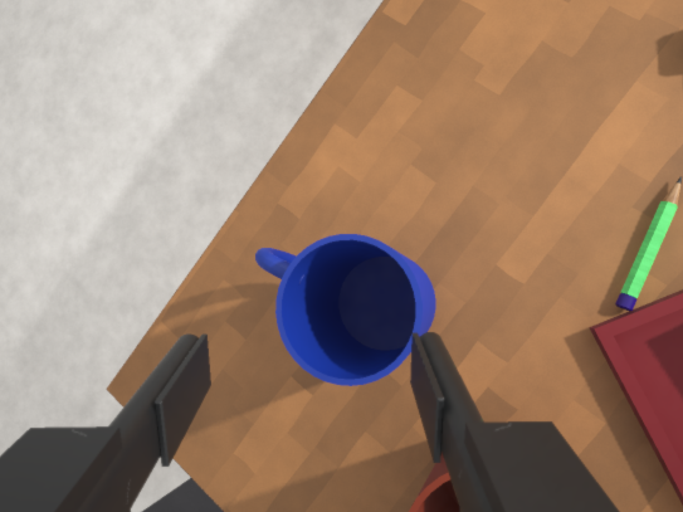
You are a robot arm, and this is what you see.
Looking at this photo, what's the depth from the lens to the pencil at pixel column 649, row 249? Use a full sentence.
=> The range from the camera to the pencil at pixel column 649, row 249 is 279 mm.
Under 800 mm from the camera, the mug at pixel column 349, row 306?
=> yes
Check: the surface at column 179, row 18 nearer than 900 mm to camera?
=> no
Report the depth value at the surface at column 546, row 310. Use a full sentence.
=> Along the camera's viewing axis, the surface at column 546, row 310 is 299 mm out.
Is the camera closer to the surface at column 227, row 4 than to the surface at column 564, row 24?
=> no
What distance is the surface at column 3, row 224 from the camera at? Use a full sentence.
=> The z-distance from the camera to the surface at column 3, row 224 is 1273 mm.
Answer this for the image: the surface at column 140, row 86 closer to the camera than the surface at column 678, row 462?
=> no
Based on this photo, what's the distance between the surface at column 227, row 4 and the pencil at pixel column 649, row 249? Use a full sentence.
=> The surface at column 227, row 4 and the pencil at pixel column 649, row 249 sit about 1170 mm from each other.
